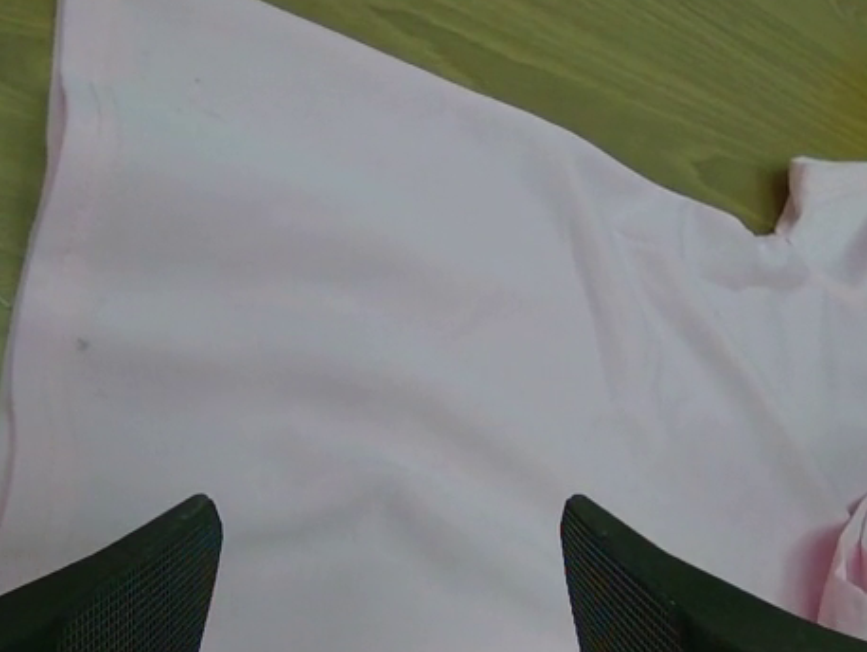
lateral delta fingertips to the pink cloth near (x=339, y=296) left: 0.9 inches
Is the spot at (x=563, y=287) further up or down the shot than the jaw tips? up
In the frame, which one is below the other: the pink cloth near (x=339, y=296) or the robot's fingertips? the robot's fingertips
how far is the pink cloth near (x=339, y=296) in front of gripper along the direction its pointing 5.2 inches
